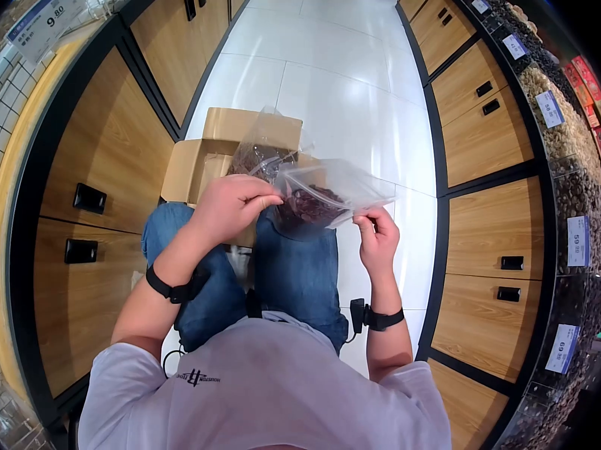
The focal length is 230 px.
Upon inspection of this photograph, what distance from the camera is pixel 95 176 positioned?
34.3 centimetres

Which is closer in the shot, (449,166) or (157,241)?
(157,241)

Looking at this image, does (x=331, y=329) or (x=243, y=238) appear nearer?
(x=331, y=329)

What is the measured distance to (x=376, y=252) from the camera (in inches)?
14.19

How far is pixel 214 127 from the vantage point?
0.732 m

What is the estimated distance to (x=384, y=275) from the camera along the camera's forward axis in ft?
1.223

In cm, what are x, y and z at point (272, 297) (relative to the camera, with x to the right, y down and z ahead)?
(-6.1, 16.0, 49.1)

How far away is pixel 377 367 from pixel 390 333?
0.249 ft

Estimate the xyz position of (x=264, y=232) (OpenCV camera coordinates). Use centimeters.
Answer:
(-7.8, 1.6, 50.5)

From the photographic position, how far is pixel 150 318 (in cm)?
26.6

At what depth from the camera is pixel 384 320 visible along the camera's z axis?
379 millimetres

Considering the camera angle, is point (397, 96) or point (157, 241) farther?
point (397, 96)

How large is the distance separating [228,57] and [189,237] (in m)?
1.116

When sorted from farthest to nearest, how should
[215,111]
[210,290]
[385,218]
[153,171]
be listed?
[215,111] → [153,171] → [210,290] → [385,218]

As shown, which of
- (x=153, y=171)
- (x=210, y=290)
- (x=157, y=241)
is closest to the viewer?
(x=157, y=241)

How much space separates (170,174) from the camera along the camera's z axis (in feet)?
2.390

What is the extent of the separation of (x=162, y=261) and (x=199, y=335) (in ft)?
0.783

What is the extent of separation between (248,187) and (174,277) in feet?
0.541

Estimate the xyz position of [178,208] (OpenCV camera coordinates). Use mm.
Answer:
(-247, -35, 424)

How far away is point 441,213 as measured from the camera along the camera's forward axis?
1050 millimetres

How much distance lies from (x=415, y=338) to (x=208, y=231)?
3.853ft

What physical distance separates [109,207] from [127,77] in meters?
0.321

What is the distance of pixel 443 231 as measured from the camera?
39.73 inches
